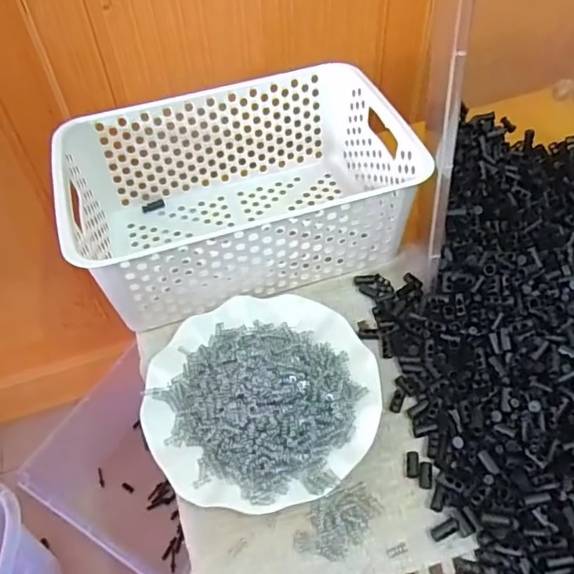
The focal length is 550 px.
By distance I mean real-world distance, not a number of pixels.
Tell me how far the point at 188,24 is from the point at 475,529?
0.548 meters

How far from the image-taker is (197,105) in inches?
21.82

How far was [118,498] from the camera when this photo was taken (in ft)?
3.042

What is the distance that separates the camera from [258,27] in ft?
2.030

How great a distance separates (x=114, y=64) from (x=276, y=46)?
185 mm

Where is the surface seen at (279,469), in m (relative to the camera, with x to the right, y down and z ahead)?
(-0.005, 0.131, 0.394)

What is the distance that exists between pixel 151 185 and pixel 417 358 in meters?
0.337

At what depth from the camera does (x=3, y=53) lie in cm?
54.9

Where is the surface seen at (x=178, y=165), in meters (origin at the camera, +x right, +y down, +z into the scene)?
(-0.116, -0.131, 0.592)

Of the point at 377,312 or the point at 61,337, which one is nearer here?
the point at 377,312

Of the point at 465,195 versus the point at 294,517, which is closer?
the point at 294,517

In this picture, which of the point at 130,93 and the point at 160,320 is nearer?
the point at 160,320

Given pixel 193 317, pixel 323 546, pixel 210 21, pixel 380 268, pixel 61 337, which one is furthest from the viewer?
pixel 61 337

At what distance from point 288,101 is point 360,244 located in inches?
7.43

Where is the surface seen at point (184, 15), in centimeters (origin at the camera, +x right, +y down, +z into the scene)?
(-10.8, -28.6, 58.0)

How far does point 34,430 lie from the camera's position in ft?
3.288

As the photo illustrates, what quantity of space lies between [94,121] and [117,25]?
114 mm

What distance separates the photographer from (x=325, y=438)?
0.409 metres

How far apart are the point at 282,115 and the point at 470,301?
28.5cm

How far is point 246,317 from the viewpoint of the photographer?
19.29 inches

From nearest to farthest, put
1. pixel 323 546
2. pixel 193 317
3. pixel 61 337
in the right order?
1. pixel 323 546
2. pixel 193 317
3. pixel 61 337

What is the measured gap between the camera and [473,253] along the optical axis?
0.457 metres

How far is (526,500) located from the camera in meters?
0.374
